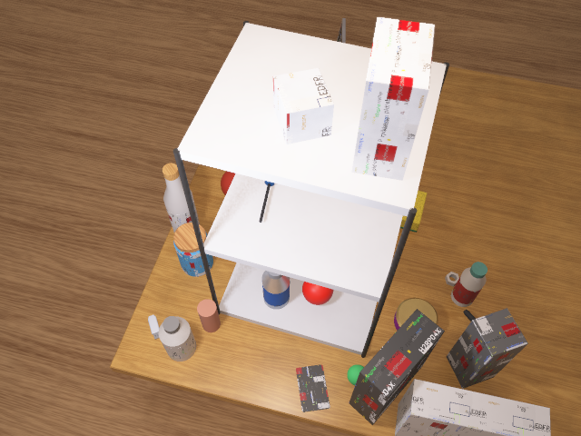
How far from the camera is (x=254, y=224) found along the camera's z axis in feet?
3.165

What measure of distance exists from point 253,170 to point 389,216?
351 mm

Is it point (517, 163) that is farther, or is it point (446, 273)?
point (517, 163)

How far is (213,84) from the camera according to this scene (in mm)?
791

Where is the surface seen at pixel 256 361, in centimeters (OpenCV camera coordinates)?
(-6.8, 28.6, 111.0)

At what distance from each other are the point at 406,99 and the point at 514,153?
927 mm

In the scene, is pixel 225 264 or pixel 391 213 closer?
pixel 391 213

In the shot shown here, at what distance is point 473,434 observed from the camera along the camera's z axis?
0.917 m

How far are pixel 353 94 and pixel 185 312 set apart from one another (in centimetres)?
61.6

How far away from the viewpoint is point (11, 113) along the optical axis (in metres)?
2.511

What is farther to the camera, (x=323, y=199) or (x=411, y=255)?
(x=411, y=255)

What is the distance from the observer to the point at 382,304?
899 mm

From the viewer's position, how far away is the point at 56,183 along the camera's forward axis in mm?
2301

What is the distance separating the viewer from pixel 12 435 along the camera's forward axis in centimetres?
176.7

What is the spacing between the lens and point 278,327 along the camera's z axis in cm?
113.2

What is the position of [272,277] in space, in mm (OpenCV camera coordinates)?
(-34, 113, 1061)

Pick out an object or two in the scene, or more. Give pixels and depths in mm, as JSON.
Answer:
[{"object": "box", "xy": [486, 348], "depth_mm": 938}, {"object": "jar", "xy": [191, 250], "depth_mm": 1115}]

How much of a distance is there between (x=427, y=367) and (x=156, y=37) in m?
2.275
